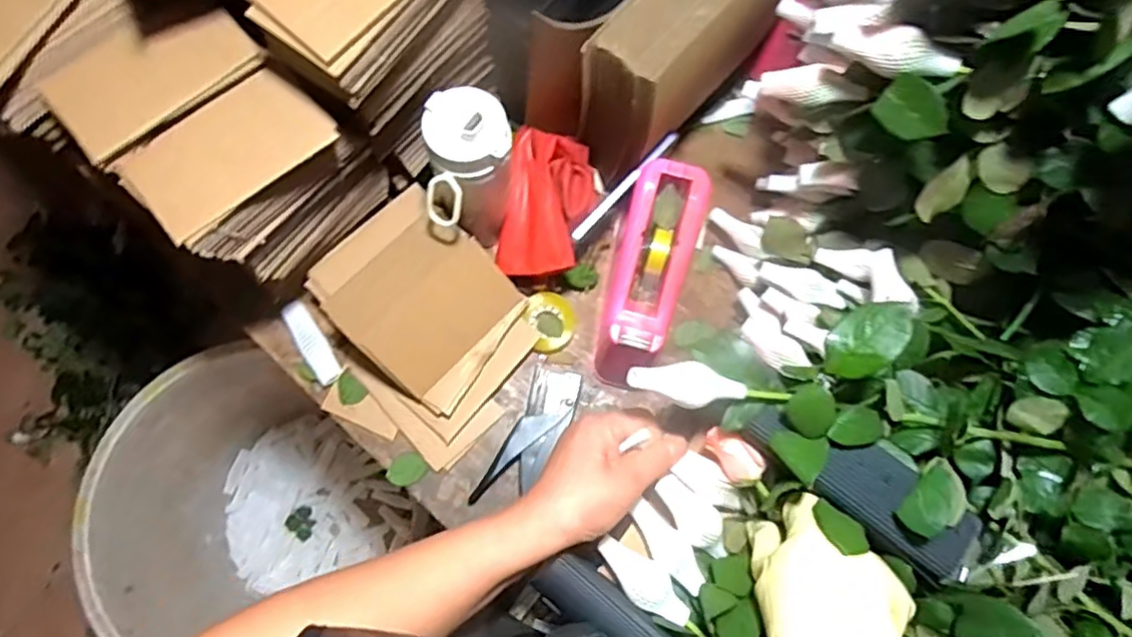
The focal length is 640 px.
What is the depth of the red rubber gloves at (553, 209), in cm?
62.4
